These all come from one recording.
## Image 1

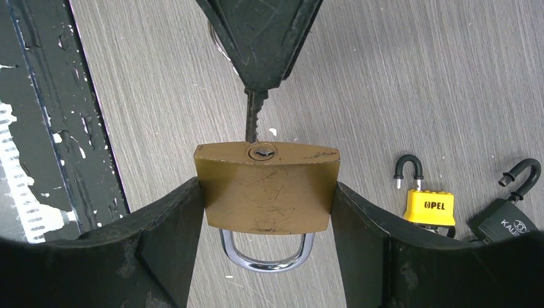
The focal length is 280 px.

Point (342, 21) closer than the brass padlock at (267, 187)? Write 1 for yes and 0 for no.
0
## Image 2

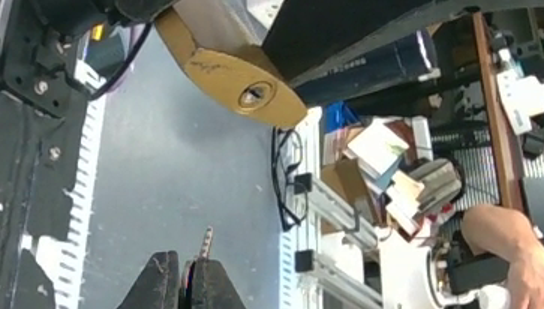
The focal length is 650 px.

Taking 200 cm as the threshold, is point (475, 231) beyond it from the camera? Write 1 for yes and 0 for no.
0
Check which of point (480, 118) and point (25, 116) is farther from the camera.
That's point (480, 118).
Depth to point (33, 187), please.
About 49.2 cm.
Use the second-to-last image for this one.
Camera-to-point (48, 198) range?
33.0 cm.
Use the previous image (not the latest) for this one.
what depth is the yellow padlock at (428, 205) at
It's roughly 30.6 cm from the lens.
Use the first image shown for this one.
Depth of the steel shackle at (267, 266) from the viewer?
It's about 17.8 cm away.
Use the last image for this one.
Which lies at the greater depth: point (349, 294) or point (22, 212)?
Point (349, 294), I'd say.
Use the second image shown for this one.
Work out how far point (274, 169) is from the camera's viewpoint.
About 86.6 cm from the camera.
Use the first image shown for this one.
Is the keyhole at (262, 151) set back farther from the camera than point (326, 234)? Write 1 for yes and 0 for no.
0
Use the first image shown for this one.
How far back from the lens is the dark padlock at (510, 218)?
The camera is 30.6 cm from the dark padlock at (510, 218).
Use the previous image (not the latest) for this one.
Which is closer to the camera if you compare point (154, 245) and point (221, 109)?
That's point (154, 245).
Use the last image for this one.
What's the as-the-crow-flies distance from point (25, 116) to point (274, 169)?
My estimate is 41.8 cm.
